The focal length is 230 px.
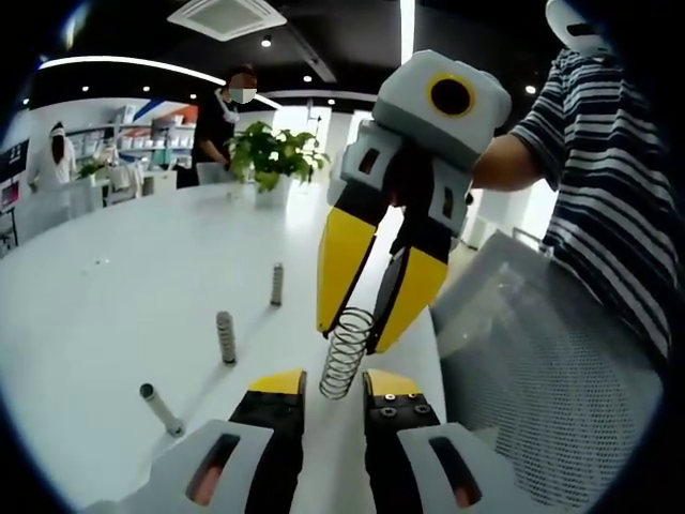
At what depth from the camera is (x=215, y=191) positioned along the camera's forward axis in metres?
0.997

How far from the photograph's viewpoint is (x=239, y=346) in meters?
0.209

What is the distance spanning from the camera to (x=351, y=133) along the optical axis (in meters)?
4.456

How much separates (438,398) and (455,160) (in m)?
0.217

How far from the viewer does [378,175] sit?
0.109 m

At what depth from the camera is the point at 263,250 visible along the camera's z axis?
0.440 m

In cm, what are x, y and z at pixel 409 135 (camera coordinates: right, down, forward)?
(4.6, -8.6, 12.7)

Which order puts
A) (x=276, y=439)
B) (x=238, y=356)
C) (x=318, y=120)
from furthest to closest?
1. (x=318, y=120)
2. (x=238, y=356)
3. (x=276, y=439)

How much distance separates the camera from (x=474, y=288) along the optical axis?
11.64 inches

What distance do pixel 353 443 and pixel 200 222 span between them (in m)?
0.623

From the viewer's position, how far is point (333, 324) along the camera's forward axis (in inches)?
3.23

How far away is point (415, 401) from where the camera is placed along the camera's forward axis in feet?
0.249

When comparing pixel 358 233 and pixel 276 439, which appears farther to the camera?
pixel 358 233

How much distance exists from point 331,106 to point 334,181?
564.9 cm

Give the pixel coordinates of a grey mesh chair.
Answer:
(535, 354)

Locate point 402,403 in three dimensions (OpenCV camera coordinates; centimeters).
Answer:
(2.5, 5.4, 7.5)

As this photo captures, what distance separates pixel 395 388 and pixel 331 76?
5.057 m

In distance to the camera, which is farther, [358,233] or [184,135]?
[184,135]
